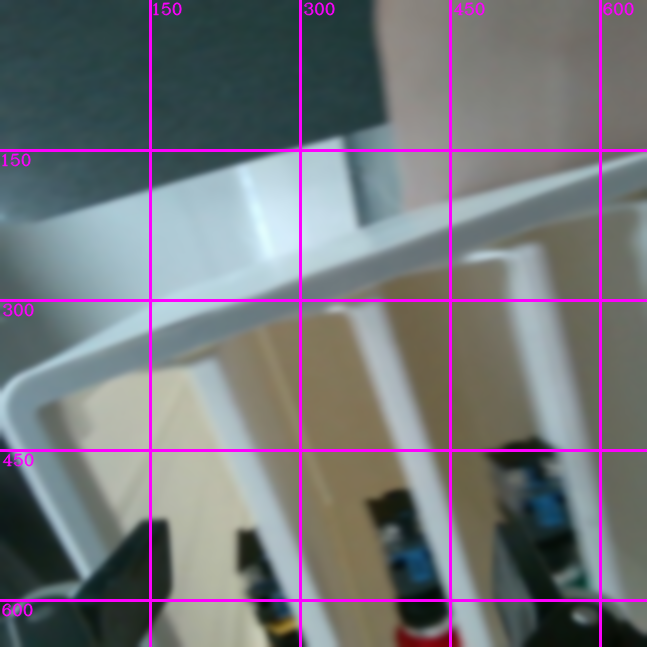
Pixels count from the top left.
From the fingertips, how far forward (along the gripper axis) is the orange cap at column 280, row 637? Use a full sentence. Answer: Along where the gripper points, the separation between its tips and the orange cap at column 280, row 637 is 0.104 m.
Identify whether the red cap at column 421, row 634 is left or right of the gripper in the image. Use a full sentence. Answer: For alignment with the red cap at column 421, row 634, the direction of travel is right.
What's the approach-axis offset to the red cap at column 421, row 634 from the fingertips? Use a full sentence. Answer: The approach depth from the fingertips to the red cap at column 421, row 634 is about 0.094 m.
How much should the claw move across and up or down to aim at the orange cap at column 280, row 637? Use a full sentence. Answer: To point right at the orange cap at column 280, row 637, I need to shift 0.033 m left and 0.096 m down.
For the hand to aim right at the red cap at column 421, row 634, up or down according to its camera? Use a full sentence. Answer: From the wrist cam's viewpoint, getting the tool on the red cap at column 421, row 634 means going down.
